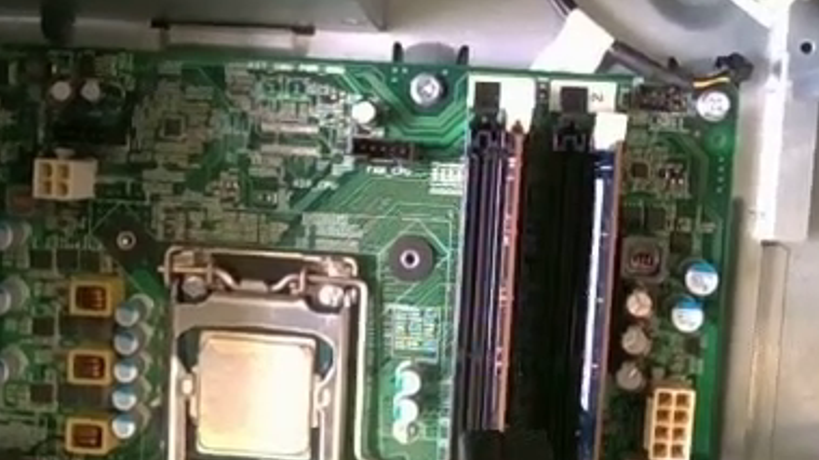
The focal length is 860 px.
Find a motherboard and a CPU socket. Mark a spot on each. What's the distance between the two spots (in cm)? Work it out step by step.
Motherboard: pixel (117, 312), depth ≈ 21.8 cm
CPU socket: pixel (271, 327), depth ≈ 21.9 cm
Offset across the image ≈ 3.9 cm
Depth offset = 21.9 - 21.8 = 0.1 cm
Total distance = √(offset across the image² + depth offset²) = √(3.9² + 0.1²) = 3.9 cm
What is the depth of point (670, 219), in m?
0.22
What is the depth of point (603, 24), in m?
0.22
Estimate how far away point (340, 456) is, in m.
0.22
